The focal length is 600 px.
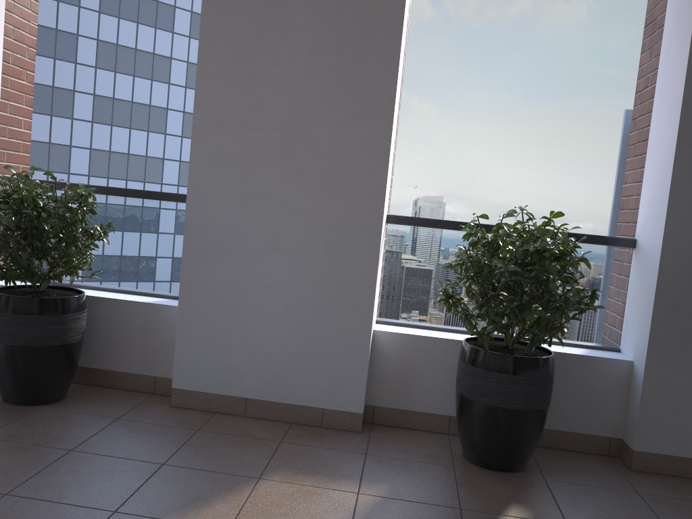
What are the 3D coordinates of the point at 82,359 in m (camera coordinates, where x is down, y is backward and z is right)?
(0.55, -3.31, -1.46)

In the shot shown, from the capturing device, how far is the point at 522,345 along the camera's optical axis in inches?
116

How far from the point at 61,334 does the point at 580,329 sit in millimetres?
2639

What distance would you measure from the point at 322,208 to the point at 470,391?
3.64 ft

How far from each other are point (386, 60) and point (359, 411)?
173cm

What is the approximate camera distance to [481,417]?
8.71 feet

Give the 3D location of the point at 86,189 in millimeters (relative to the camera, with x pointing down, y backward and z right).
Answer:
(-371, -3180, -1379)

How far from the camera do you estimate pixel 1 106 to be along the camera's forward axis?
350cm

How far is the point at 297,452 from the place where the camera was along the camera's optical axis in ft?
8.83

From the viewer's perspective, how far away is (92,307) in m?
3.28

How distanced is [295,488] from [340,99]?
178 cm

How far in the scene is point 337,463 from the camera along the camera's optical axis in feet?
8.57

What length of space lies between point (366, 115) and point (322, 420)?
1529 millimetres

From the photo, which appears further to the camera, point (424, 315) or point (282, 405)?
point (424, 315)

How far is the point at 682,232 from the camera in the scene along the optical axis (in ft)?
9.09

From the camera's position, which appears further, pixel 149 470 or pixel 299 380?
pixel 299 380

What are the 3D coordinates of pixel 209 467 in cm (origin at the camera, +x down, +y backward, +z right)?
(85, -246, -56)

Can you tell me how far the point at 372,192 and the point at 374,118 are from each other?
357 millimetres

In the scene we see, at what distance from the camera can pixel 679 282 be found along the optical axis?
2787 mm

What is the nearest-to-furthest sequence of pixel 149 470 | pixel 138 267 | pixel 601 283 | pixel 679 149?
1. pixel 149 470
2. pixel 679 149
3. pixel 601 283
4. pixel 138 267

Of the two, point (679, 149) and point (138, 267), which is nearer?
point (679, 149)

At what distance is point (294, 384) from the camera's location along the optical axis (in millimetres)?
3028

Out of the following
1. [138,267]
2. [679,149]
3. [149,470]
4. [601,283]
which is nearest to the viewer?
[149,470]
